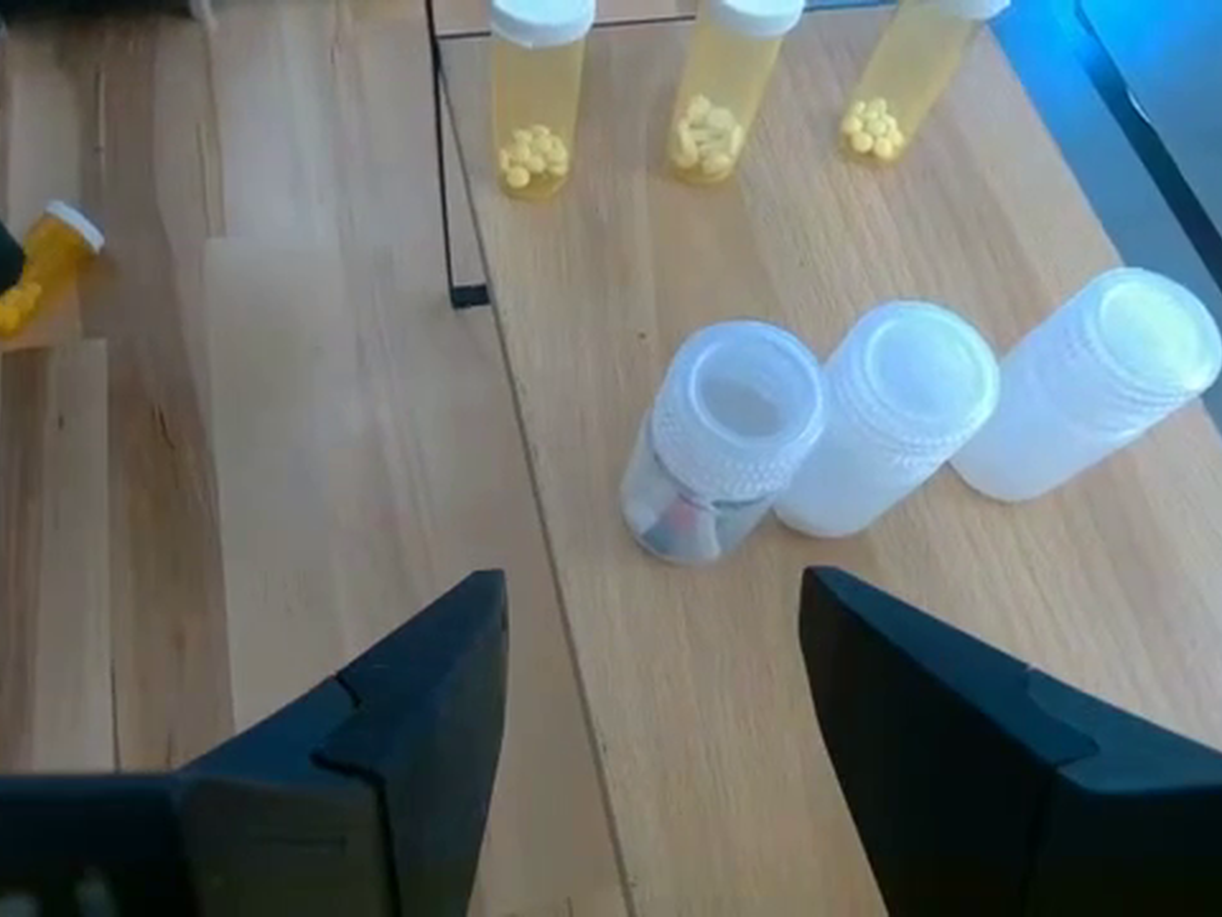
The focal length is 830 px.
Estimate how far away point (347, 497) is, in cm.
35.5
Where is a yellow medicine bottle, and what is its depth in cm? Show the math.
Location: (530, 47)
Opposite edges: (495, 99), (579, 99)
Span in the image = 579 - 495 = 84 px
Actual span ≈ 2.2 cm
Depth = focal length × actual span / span in the image = 830 × 2.2 / 84 = 21.7 cm
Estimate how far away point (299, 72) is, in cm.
44.5
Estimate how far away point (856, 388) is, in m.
0.163
